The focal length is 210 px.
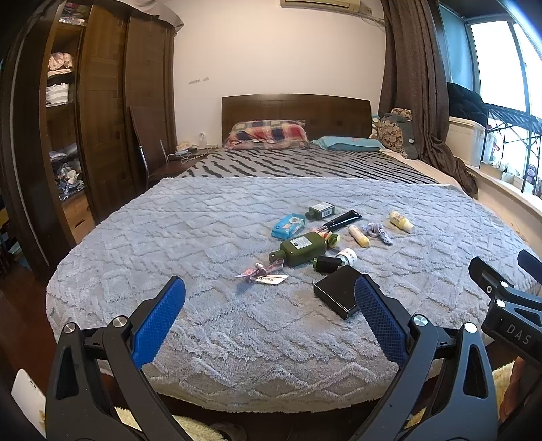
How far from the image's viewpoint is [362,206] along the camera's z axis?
0.57m

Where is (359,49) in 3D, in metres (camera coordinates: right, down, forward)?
(0.893, -1.717, 1.454)

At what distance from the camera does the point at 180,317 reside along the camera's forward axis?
0.824 feet

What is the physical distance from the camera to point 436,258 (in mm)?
326

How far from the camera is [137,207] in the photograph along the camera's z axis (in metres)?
0.58

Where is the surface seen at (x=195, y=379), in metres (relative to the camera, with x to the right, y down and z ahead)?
(-0.091, 0.191, 0.182)

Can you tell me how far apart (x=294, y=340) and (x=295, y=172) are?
32.62 inches

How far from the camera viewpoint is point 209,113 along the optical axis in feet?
6.04

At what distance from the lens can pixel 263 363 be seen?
21.1cm

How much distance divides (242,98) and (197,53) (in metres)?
0.75

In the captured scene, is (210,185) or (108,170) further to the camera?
(108,170)

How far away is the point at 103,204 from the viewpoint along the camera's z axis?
1.07m

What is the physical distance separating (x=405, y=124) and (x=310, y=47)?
1.16m

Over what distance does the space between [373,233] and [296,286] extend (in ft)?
0.75

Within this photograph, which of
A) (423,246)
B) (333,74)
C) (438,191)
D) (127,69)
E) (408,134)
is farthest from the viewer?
(333,74)

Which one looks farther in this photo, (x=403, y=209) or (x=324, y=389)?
(x=403, y=209)

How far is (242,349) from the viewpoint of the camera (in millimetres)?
220
